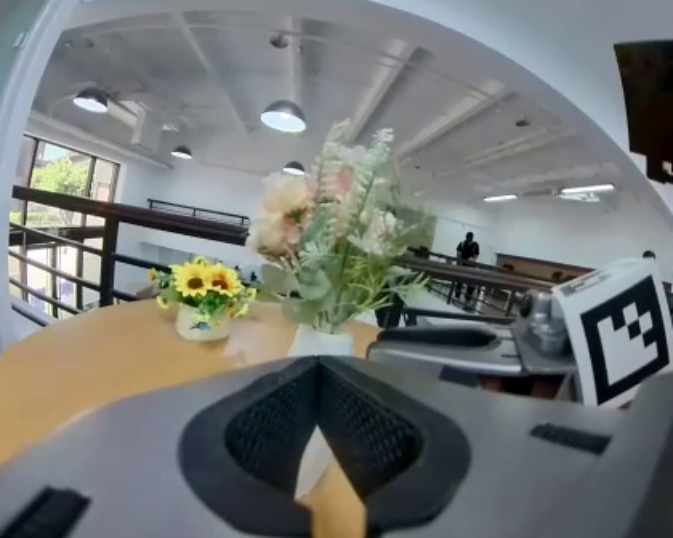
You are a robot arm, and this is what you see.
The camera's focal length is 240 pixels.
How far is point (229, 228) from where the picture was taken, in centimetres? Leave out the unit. 89.5
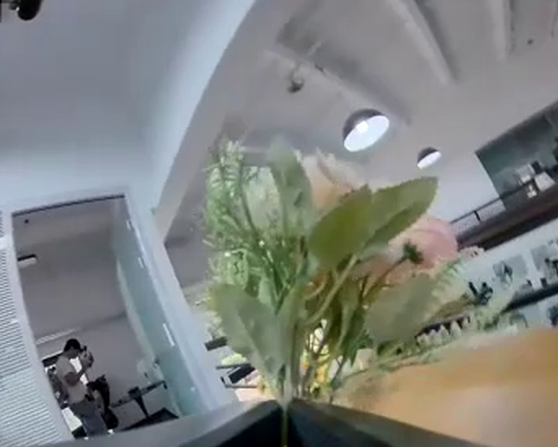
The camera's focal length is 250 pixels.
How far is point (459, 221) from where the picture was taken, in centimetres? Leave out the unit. 496.6
